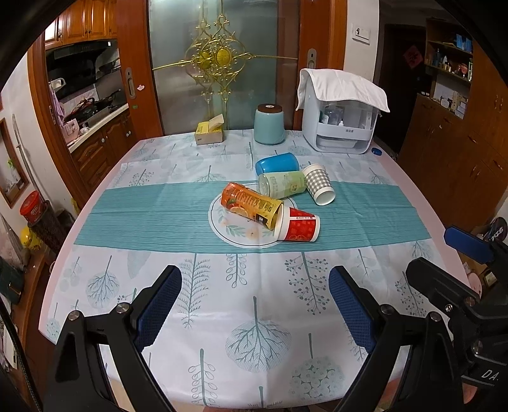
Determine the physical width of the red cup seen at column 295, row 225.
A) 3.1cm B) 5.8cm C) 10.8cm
B
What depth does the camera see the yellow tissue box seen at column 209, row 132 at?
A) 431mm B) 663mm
B
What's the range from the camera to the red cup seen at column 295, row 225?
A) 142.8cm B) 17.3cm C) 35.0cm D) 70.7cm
C
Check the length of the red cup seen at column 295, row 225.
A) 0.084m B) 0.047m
A
